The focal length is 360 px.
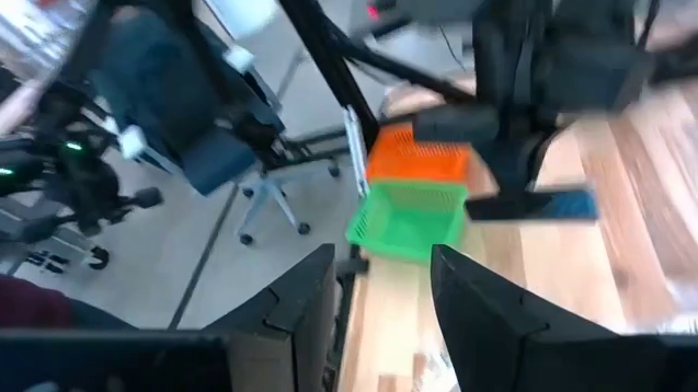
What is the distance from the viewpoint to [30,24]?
2960mm

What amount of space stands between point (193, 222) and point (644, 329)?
2.444 meters

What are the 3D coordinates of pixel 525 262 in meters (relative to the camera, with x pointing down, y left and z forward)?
(0.082, -0.218, 0.438)

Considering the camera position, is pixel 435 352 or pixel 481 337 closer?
pixel 481 337

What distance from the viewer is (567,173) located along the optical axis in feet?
1.591

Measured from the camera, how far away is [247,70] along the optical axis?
1599mm

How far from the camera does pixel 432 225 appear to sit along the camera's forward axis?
533mm

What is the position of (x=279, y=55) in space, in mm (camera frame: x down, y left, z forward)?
(-1408, 692, 3558)

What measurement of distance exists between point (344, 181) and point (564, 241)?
154.5 centimetres

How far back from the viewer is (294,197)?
206.9 centimetres

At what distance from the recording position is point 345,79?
584 millimetres

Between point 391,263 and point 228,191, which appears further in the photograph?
point 228,191

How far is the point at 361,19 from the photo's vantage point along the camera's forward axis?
0.926 meters

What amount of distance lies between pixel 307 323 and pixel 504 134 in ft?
0.810

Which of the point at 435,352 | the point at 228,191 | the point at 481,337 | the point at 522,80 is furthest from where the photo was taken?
the point at 228,191

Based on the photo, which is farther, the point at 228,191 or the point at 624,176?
the point at 228,191

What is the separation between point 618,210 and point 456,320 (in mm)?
452

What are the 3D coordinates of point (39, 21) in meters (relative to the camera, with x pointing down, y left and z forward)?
(-1.463, 2.587, 2.970)

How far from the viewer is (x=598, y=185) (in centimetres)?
45.4

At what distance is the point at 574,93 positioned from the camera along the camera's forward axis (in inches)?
9.04

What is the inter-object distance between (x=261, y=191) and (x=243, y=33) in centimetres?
298.2

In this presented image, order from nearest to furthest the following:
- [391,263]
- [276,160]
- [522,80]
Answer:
[522,80], [391,263], [276,160]

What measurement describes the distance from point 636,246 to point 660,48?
1.081ft
